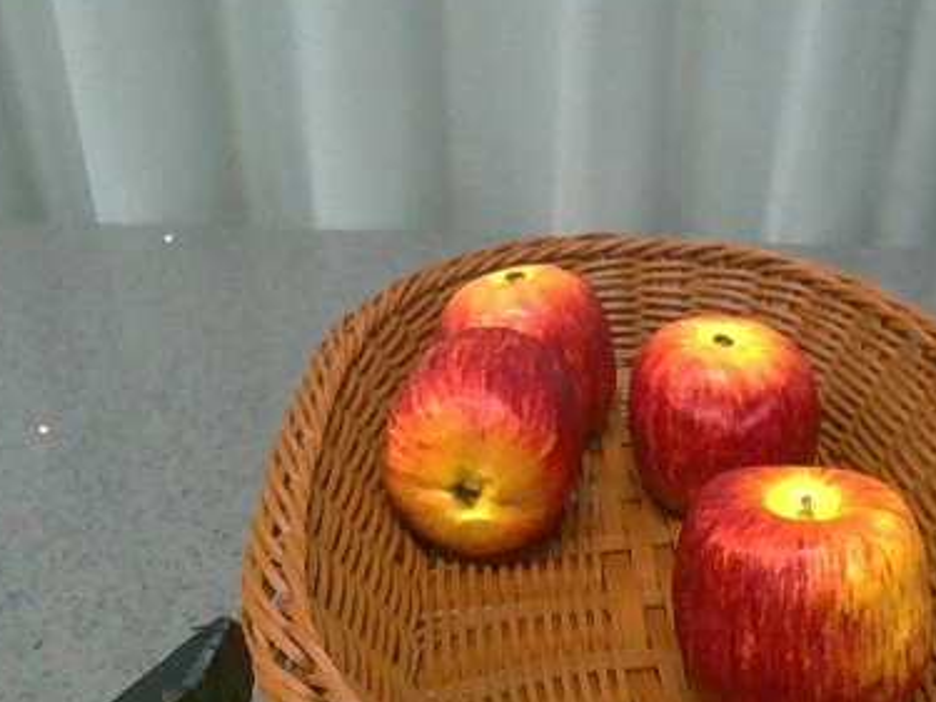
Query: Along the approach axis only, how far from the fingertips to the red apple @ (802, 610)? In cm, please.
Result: 10.6
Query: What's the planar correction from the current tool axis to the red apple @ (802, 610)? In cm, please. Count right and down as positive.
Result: [+4.9, +8.8]
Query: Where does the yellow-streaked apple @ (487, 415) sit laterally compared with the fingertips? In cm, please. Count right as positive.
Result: -3.1
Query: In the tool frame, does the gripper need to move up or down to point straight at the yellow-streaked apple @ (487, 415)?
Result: down
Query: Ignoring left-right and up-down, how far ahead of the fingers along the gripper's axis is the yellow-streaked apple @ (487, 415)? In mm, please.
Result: 190
